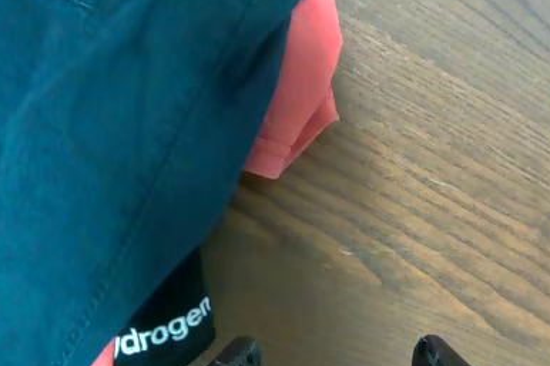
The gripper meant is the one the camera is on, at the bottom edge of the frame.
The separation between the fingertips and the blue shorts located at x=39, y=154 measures 0.134 m.
